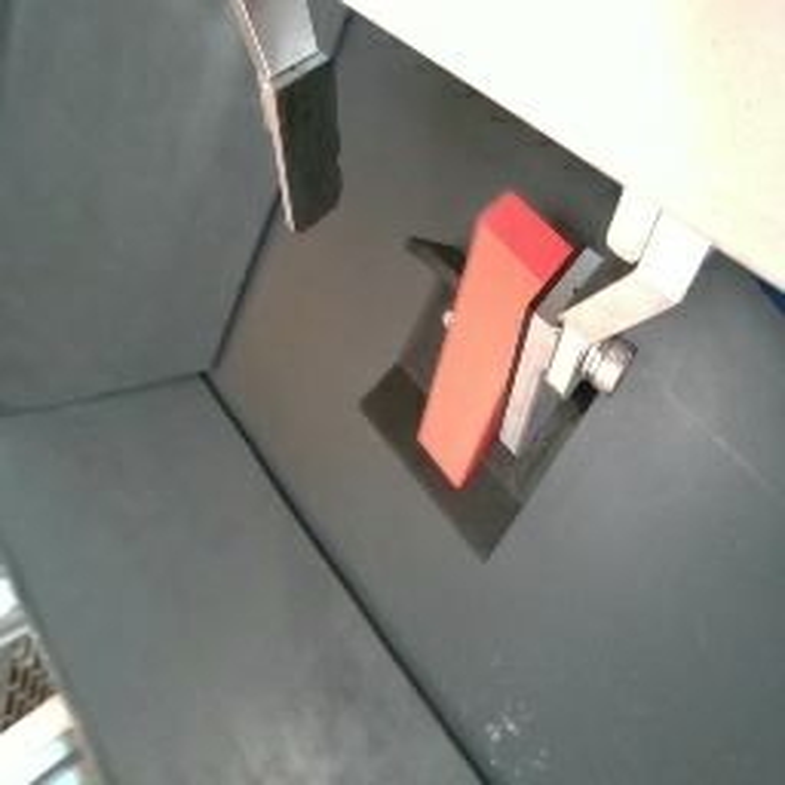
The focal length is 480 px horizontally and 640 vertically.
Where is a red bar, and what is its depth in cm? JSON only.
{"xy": [513, 256], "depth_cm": 20.7}
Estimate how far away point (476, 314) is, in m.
0.239
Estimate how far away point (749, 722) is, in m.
0.277
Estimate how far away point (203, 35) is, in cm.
35.0
